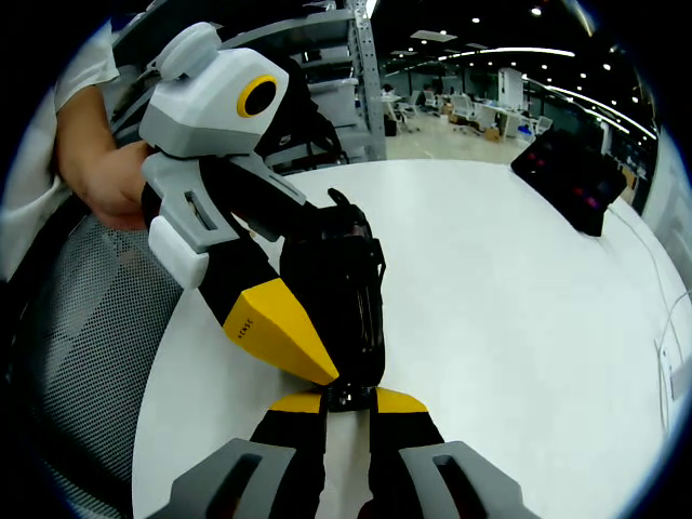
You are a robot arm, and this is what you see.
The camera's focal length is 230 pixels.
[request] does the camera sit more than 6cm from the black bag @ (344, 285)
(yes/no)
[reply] yes
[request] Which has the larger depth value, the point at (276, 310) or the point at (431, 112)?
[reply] point at (431, 112)
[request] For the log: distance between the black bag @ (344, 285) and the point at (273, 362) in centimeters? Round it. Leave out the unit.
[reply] 4
